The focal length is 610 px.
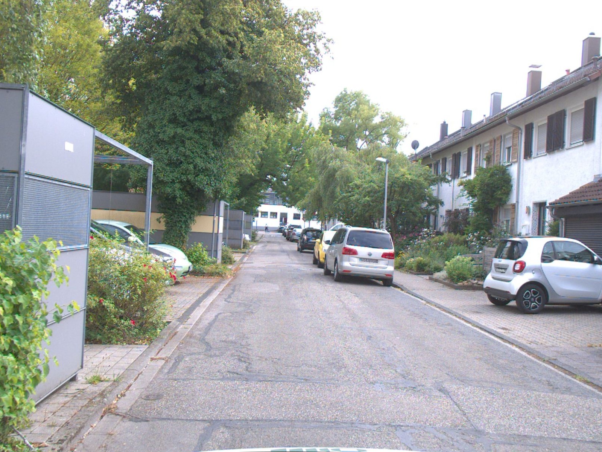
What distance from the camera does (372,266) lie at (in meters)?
17.7

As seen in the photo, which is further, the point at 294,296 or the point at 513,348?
the point at 294,296

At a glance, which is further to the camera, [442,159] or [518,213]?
[442,159]

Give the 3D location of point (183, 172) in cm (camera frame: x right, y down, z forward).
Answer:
(-340, -148, 1752)

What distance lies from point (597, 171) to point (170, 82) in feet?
41.8

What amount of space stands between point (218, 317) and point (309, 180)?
44.6m

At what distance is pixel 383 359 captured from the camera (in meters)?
7.26

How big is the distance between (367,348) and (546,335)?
154 inches

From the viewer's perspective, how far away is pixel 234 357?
281 inches

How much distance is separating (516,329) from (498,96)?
2877 cm

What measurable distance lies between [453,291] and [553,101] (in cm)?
815

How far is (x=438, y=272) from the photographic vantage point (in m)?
19.9

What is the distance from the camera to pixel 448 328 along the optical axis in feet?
33.6

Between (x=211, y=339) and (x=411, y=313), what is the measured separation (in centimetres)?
498

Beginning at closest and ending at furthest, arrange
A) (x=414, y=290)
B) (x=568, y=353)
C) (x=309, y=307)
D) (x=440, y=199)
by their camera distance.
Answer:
(x=568, y=353)
(x=309, y=307)
(x=414, y=290)
(x=440, y=199)

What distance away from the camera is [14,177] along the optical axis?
4.06 meters

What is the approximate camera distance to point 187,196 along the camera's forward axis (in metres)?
18.1

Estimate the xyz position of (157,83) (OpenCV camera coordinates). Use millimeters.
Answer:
(-4668, -4401, 19575)

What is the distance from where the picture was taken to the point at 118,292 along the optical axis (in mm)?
7636

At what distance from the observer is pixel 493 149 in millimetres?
25867

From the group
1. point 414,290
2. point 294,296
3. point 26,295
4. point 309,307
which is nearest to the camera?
point 26,295

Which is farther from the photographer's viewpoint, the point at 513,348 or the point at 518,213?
the point at 518,213

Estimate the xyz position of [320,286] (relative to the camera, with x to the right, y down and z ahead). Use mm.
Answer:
(514, 1546, 16210)
